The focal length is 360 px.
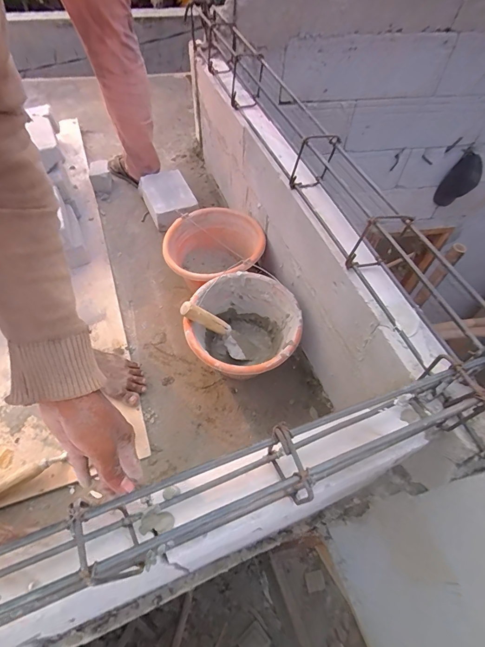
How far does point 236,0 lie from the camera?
1007 mm

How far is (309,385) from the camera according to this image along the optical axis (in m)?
0.853

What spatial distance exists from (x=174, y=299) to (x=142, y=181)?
44.1 cm

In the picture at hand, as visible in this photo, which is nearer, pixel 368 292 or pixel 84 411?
pixel 84 411

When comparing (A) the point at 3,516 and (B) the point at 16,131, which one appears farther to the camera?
(A) the point at 3,516

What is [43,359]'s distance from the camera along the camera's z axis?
1.118 ft

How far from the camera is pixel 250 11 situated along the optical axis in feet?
3.467

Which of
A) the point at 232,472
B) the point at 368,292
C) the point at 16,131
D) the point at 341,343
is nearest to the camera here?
the point at 16,131

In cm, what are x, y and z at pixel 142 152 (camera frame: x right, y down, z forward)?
(-31.3, -53.5, 112.3)

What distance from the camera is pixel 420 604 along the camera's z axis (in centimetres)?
84.6

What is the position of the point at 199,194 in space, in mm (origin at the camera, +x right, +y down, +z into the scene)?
(-155, -463, 1295)

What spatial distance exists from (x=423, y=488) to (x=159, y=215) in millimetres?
960

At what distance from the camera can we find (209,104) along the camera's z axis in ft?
3.506

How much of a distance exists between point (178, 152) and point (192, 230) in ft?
1.807

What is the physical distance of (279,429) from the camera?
34.2cm

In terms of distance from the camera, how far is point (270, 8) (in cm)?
103.6

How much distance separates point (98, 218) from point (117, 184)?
166 mm

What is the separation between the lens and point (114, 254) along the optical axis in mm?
1113

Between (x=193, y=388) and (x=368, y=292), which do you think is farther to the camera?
(x=193, y=388)

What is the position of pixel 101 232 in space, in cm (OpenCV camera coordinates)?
(-44.8, -28.9, 113.8)

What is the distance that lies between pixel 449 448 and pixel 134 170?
113.2 centimetres

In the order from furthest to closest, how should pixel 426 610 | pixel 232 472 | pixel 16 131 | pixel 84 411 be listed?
1. pixel 426 610
2. pixel 232 472
3. pixel 84 411
4. pixel 16 131

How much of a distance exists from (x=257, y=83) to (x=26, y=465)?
39.66 inches
